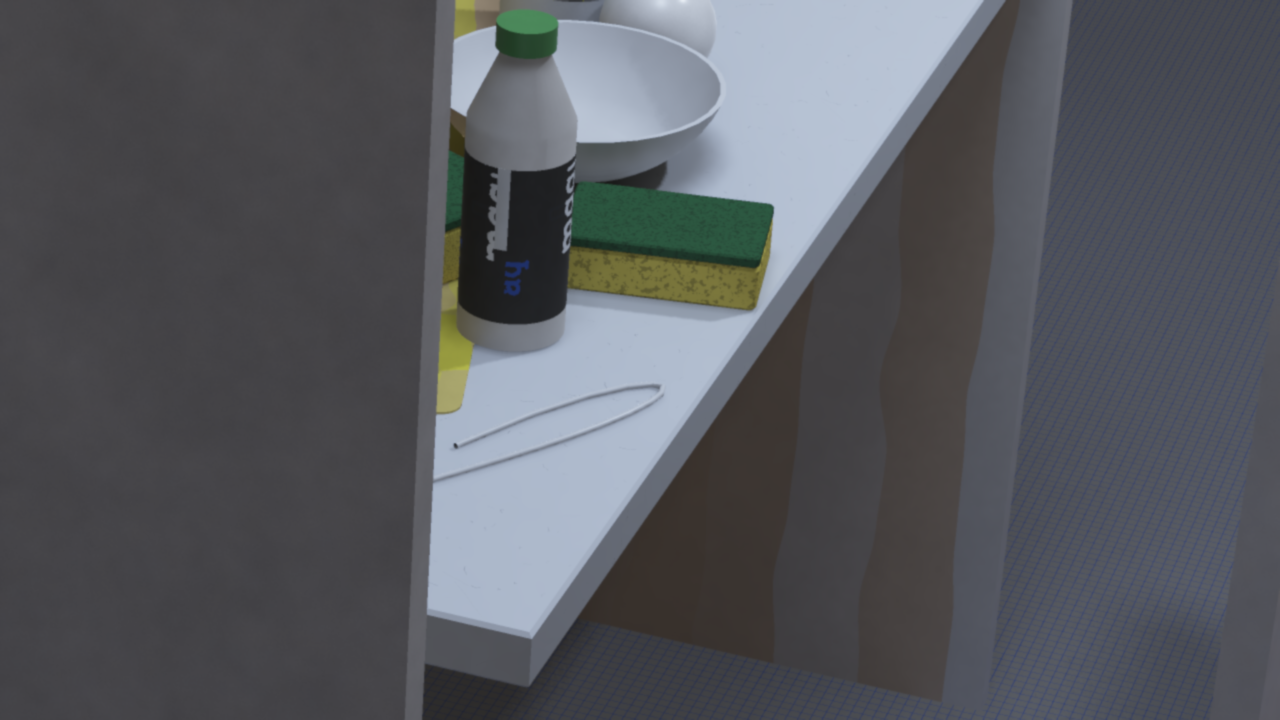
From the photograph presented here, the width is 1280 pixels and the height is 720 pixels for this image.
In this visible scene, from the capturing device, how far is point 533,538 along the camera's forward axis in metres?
1.881

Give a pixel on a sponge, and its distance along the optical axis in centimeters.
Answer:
(669, 245), 208.9 centimeters

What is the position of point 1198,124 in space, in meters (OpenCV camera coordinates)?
(0.529, -0.223, 3.908)

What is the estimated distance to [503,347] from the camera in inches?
80.25

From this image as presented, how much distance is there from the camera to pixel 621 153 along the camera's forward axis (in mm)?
2169

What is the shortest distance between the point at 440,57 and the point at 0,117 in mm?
182

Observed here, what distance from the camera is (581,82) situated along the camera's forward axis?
2294 millimetres

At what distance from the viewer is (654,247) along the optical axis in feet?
6.849

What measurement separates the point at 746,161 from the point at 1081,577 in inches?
38.01

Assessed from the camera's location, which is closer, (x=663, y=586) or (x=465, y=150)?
(x=465, y=150)

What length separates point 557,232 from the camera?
6.623 feet

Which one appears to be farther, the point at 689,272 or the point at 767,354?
the point at 767,354

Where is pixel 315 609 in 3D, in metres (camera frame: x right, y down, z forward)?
(-0.126, 0.097, 1.607)

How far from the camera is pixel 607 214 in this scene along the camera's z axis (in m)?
2.116

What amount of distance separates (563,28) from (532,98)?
0.318 metres

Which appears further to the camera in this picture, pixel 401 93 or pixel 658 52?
pixel 658 52

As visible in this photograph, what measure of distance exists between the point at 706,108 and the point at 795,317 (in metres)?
0.648

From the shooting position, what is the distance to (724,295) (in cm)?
209.4
